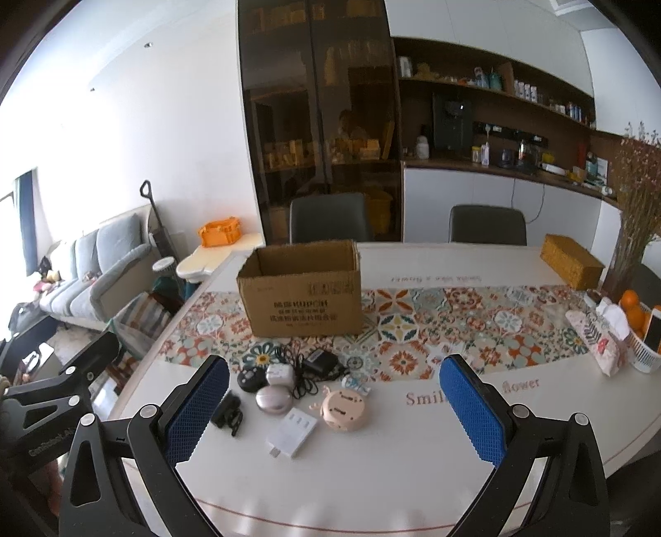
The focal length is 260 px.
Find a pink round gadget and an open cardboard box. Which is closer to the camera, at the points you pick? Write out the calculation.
Pink round gadget: pixel (344, 411), depth ≈ 33.9 cm
Open cardboard box: pixel (304, 287), depth ≈ 45.3 cm
Depths: 33.9 < 45.3
Closer: pink round gadget
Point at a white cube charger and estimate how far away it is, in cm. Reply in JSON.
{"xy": [280, 375], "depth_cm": 39.5}
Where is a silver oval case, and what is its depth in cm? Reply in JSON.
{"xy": [272, 400], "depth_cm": 37.0}
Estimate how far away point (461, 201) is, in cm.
118.3
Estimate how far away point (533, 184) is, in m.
1.03
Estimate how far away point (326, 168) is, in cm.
134.7
